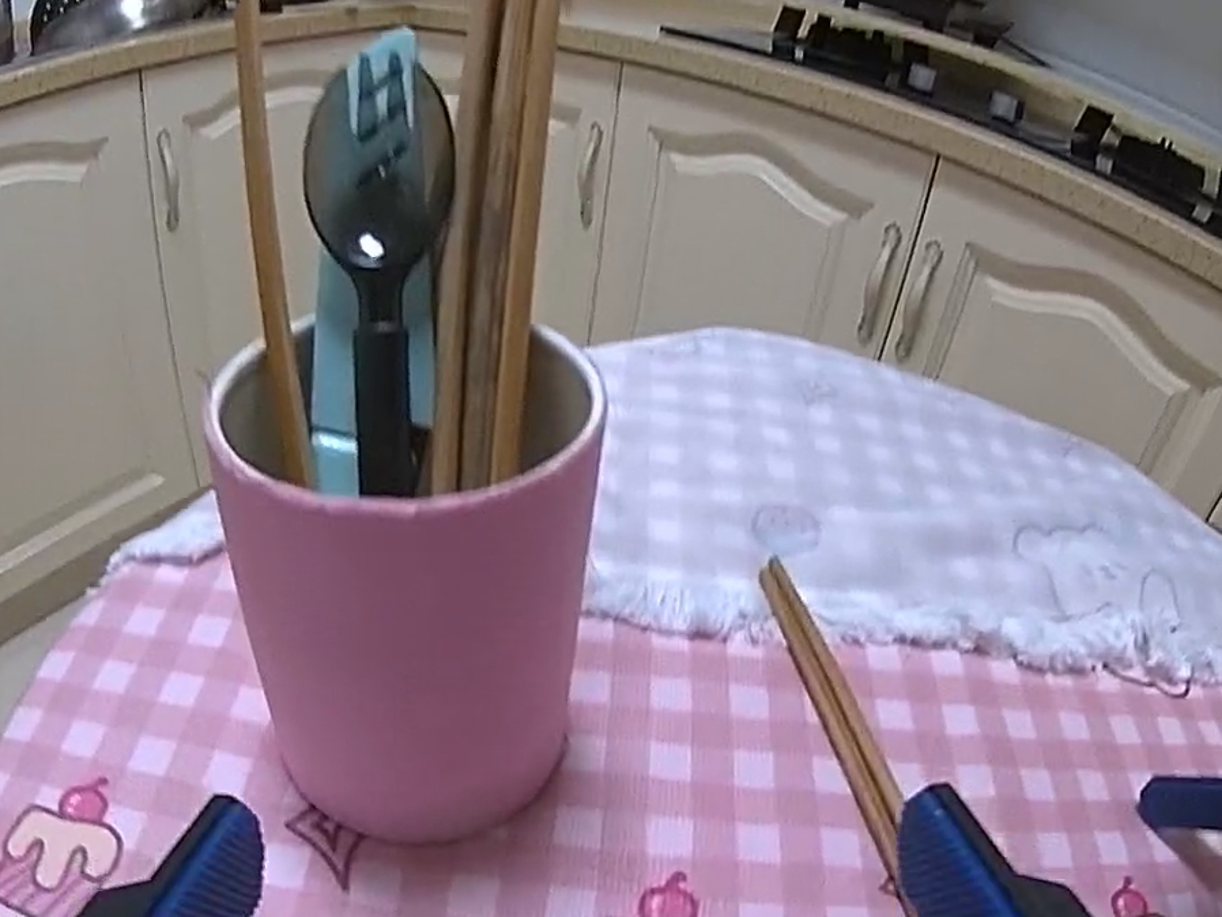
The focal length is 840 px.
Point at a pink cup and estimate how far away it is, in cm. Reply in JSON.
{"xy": [414, 633], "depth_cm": 15.2}
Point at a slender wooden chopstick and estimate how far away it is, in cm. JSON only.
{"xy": [837, 706], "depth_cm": 24.8}
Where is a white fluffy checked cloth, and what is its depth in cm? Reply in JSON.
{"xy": [927, 516], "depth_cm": 32.1}
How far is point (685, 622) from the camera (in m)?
0.27
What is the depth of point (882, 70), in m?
0.83
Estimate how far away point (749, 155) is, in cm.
84.5
